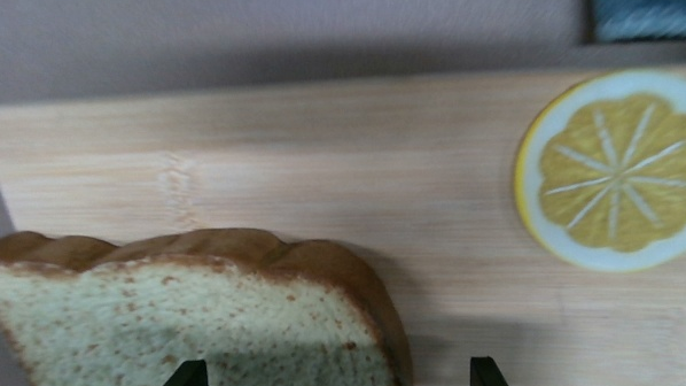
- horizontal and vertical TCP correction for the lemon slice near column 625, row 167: 8 centimeters right and 7 centimeters up
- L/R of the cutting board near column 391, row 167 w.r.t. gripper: right
